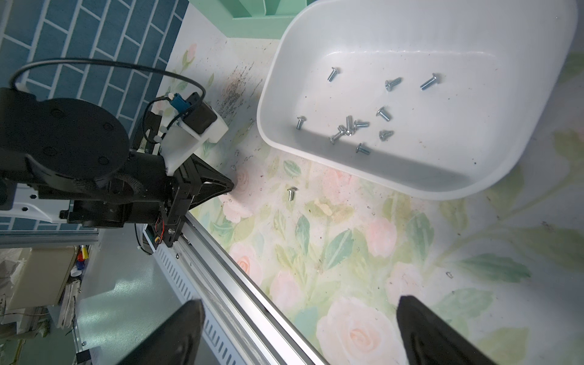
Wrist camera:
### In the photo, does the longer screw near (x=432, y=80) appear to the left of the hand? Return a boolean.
False

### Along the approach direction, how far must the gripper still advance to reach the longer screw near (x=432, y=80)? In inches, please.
7.0 in.

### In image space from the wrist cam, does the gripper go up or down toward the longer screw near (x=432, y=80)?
Up.

